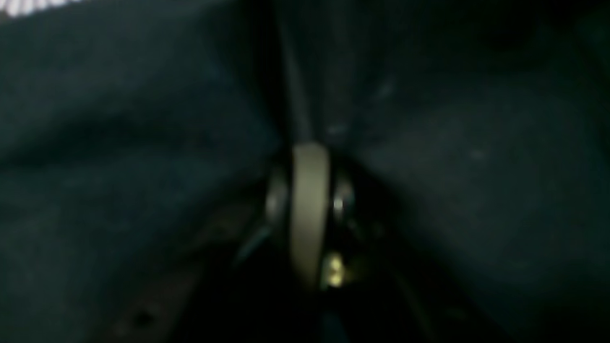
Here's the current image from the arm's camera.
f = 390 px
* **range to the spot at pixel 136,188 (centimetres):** 11.2
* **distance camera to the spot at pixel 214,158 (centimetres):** 11.1
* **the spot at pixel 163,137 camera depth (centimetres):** 11.4
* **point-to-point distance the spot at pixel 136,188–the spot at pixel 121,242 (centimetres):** 1.6
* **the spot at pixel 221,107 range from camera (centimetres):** 11.3
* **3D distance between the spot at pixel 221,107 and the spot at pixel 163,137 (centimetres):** 1.9
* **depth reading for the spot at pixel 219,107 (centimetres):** 11.3
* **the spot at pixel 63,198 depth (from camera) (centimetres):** 11.2
